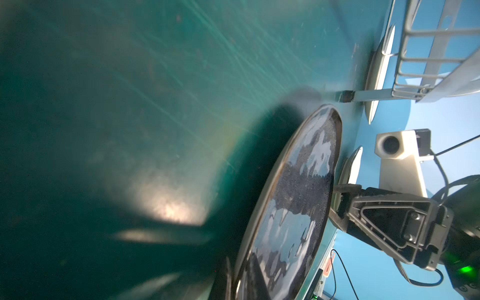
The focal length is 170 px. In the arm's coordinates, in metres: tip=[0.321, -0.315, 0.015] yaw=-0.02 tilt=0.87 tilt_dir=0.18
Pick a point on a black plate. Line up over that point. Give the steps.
Black plate: at (299, 194)
Going straight down, the gripper lands at: (223, 255)
Error right in the image ≈ 0.075 m
Error up in the image ≈ 0.012 m
Image right, in the arm's axes = (cos(yaw), sin(yaw)) = (cos(-0.02), sin(-0.02)) = (1.000, -0.020)
Image up, in the arm's axes = (-sin(yaw), cos(yaw)) = (0.020, 1.000)
Move = error right × image right + error up × image up = 0.075 × (1.000, -0.020) + 0.012 × (0.020, 1.000) = (0.075, 0.011) m
New position = tip + move = (0.321, -0.315) + (0.075, 0.011) = (0.396, -0.304) m
Distance to move = √(0.075² + 0.011²) = 0.076 m
Lined up to begin with (within 0.02 m)? 0.076 ≥ 0.02, so no
